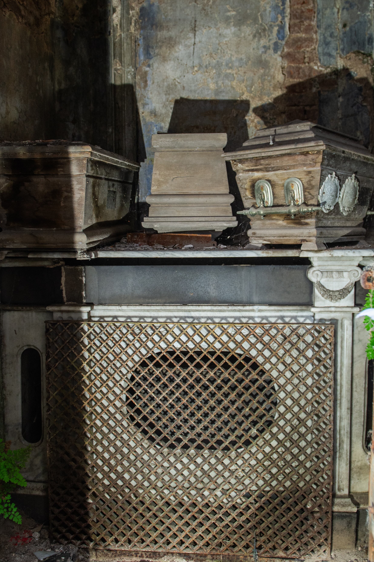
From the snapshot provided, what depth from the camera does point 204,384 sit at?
3733 mm

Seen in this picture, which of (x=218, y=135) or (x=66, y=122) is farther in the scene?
(x=66, y=122)

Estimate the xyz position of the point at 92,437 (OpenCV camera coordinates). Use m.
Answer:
(-0.70, 1.15, 3.18)

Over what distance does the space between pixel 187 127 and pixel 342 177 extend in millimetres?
1879

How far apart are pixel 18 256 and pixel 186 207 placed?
1.29m

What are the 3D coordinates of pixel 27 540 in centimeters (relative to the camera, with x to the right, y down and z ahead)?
(-117, 190, 321)

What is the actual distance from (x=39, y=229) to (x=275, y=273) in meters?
1.69

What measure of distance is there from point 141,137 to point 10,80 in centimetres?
132

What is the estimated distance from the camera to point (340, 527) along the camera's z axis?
309cm

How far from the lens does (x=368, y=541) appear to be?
1.90m

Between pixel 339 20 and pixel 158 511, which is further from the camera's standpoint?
pixel 339 20

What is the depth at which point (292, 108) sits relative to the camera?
4.04 meters

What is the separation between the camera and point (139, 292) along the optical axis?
3.15 metres

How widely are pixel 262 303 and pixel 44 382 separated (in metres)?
1.73

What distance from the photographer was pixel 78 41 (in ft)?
13.7

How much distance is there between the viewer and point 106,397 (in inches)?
124

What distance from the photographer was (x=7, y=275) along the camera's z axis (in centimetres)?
323

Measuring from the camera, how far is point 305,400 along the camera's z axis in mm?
3023

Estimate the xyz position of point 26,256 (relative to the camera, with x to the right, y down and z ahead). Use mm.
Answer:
(-1163, -177, 3092)

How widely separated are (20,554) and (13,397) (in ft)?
3.50

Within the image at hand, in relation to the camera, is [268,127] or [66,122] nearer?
[268,127]
